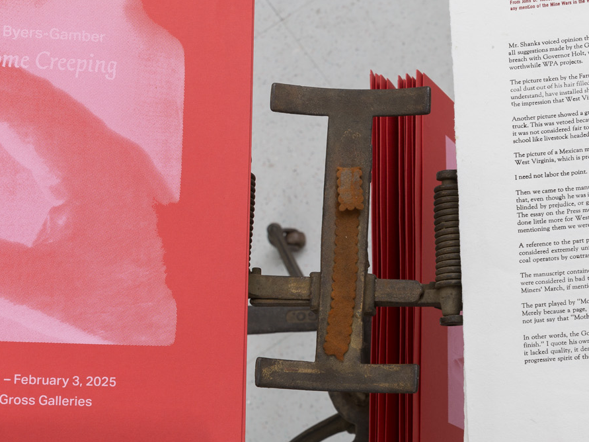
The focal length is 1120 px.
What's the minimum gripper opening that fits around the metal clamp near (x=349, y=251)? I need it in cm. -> Approximately 11.0 cm.
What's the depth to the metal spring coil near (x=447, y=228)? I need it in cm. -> Looks like 66.0 cm.
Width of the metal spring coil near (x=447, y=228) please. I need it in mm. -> Around 16 mm across.
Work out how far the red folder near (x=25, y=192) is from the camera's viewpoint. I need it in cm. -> Estimated at 64.4 cm.
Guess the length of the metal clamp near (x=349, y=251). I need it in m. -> I'd put the metal clamp near (x=349, y=251) at 0.173 m.
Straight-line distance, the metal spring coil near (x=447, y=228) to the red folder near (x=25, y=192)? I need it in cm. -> Somewhere around 24.4 cm.
